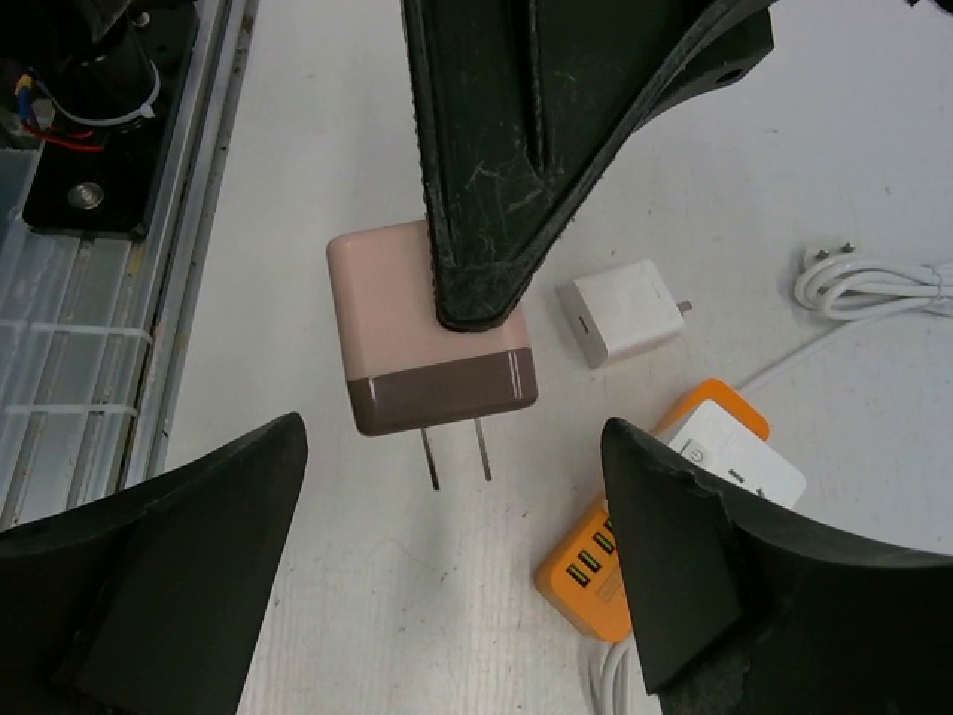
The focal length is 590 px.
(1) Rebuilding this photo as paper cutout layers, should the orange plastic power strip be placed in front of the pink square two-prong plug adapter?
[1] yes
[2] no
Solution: [2]
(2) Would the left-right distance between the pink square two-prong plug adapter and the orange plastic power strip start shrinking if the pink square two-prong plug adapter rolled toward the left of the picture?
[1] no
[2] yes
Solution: [1]
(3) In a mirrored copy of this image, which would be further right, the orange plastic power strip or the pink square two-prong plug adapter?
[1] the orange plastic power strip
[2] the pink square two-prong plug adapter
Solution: [2]
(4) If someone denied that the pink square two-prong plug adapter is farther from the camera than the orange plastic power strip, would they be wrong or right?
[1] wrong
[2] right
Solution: [2]
